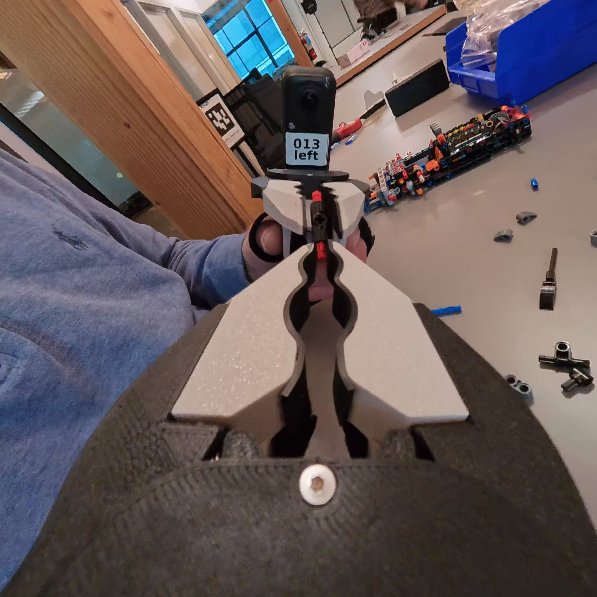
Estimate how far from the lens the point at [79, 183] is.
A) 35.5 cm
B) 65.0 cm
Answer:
B
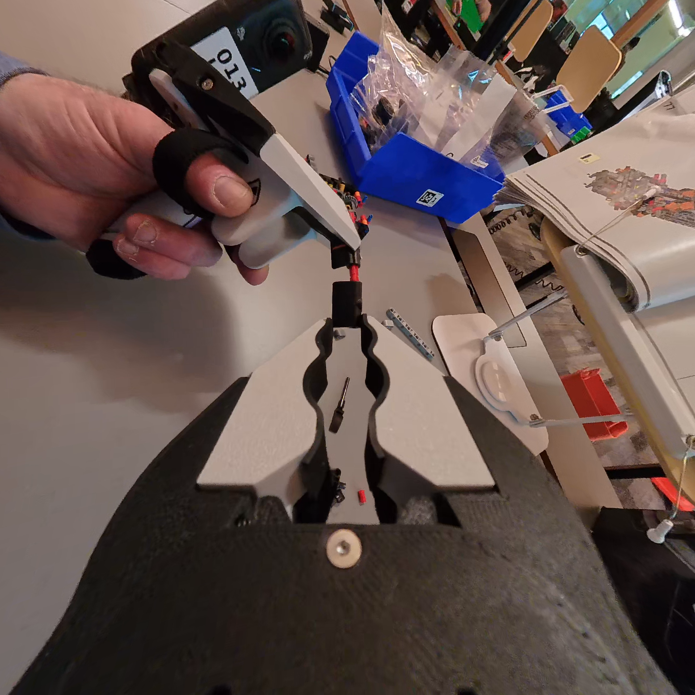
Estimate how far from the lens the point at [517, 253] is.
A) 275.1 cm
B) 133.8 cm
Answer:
A
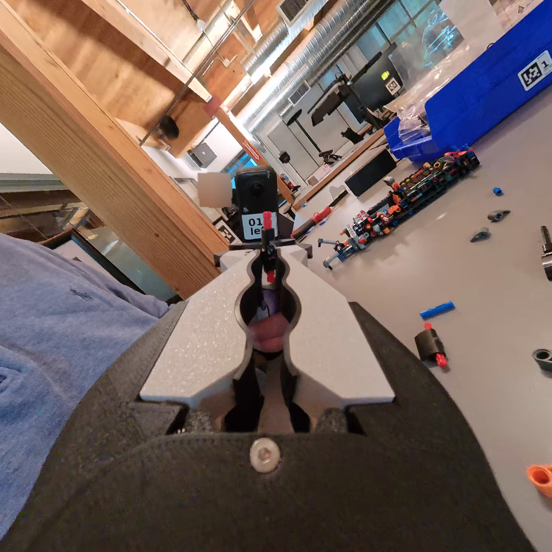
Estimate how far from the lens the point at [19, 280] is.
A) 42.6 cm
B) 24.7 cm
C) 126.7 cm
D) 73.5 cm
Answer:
B
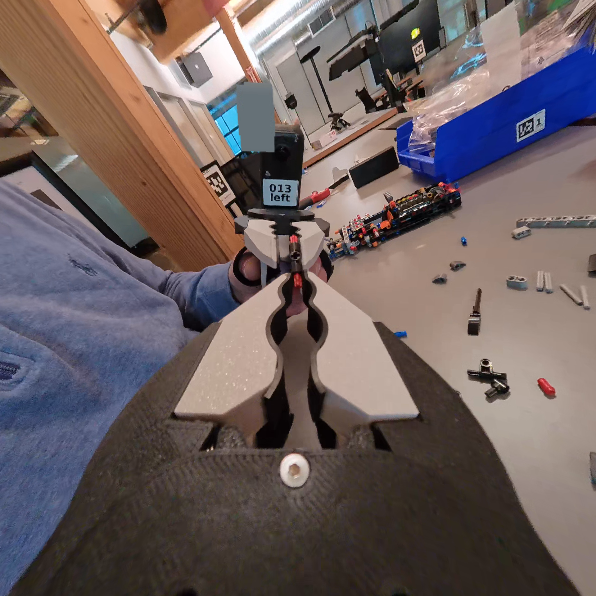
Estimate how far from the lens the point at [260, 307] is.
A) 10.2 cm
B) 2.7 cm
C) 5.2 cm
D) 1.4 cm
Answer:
A
